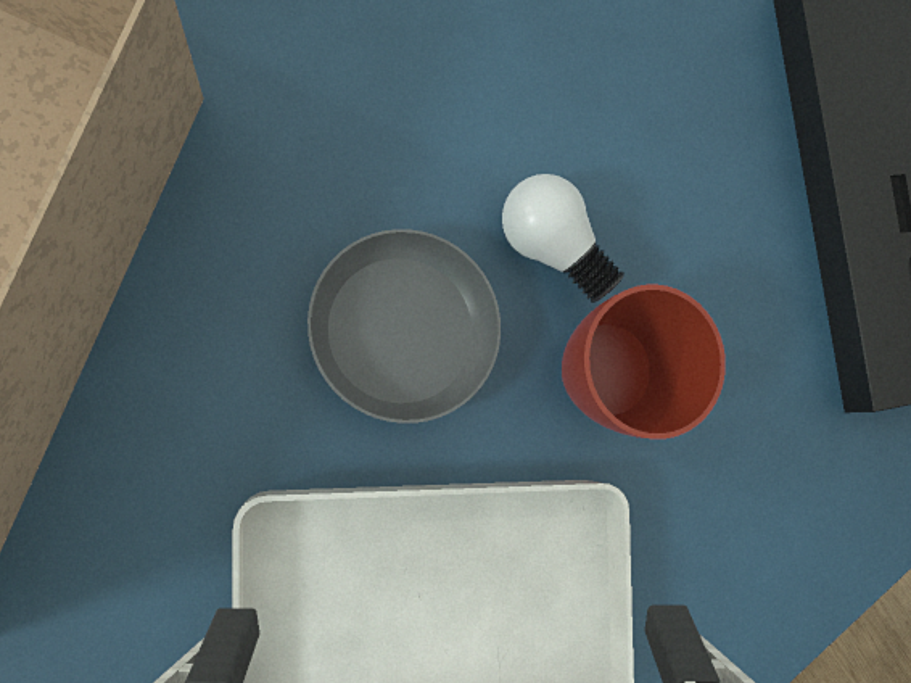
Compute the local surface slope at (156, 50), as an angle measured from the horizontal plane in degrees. 90°.
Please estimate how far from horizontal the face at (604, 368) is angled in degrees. 0°.
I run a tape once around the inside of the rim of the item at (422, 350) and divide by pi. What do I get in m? 0.067 m.
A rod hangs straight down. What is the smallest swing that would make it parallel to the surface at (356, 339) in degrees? 90°.
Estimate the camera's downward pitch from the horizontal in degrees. 76°.
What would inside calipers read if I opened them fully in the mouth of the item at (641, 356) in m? 0.050 m.
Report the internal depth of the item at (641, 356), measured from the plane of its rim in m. 0.038 m.
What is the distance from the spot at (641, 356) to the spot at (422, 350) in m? 0.090 m.
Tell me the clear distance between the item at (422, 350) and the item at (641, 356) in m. 0.025 m.
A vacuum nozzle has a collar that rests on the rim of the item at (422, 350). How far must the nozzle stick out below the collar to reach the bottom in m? 0.014 m.
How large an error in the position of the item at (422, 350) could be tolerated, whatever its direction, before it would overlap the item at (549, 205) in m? 0.017 m.
